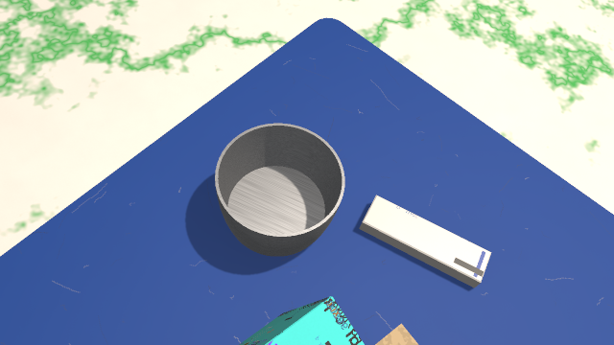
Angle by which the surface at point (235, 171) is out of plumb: 9°
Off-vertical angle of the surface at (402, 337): 90°
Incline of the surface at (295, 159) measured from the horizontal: 80°
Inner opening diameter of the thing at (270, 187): 7.6cm
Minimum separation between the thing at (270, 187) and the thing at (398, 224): 2.1cm
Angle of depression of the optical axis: 59°
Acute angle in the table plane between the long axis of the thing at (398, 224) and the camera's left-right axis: 28°
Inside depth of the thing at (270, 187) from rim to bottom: 4.4cm
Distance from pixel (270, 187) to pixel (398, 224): 9.2cm
